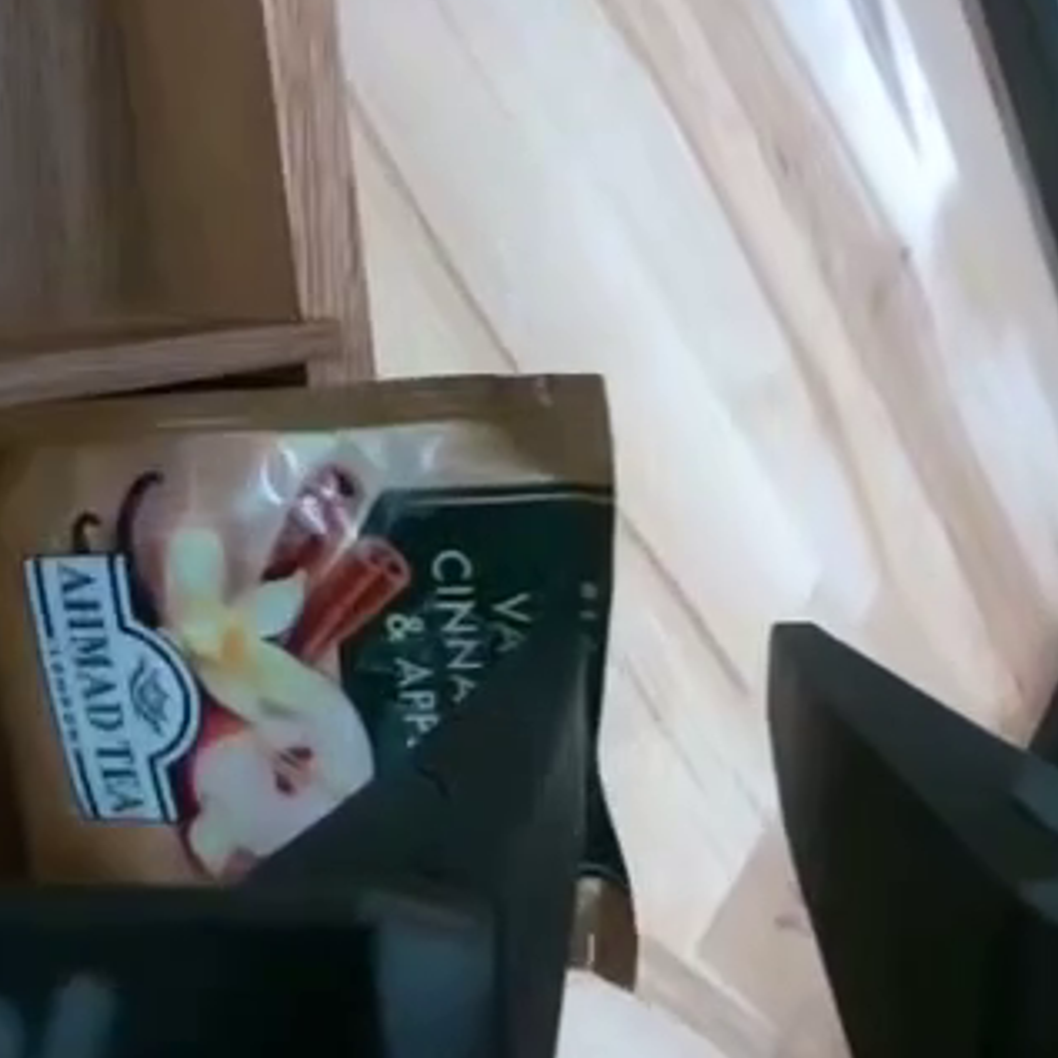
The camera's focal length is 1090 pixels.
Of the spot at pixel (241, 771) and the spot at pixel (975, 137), the spot at pixel (241, 771) is higher.
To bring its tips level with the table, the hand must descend 3.2 inches.
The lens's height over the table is 6.0 inches.
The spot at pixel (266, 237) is 1.8 inches above the table.
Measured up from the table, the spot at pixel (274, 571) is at 2.1 inches.
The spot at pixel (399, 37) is 0.0 inches above the table.
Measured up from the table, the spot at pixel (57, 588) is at 1.2 inches.
